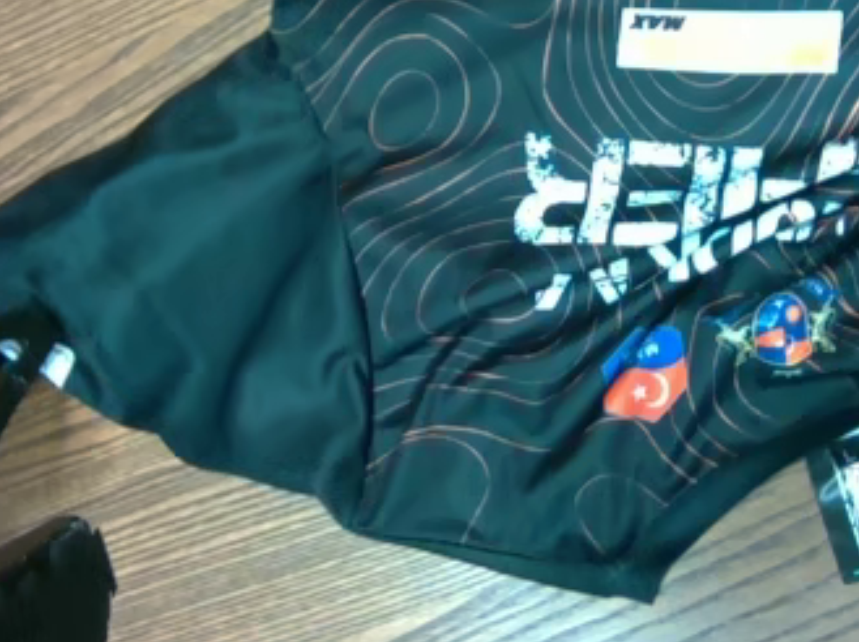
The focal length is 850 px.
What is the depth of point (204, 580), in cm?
36.1
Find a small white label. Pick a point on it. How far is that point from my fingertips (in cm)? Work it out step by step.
Where the fingertips would meet: at (500, 566), depth ≈ 9.5 cm
Small white label: at (674, 40), depth ≈ 35.1 cm
Forward = object depth - fingertip depth = 35.1 - 9.5 = 25.6 cm
Right of the fingertips ≈ 7.2 cm
Down from the fingertips ≈ -12.4 cm
Distance = √(forward² + right² + down²) = √(25.6² + 7.2² + (-12.4)²) = 29.3 cm
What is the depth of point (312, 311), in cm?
36.5
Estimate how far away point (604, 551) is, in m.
0.33
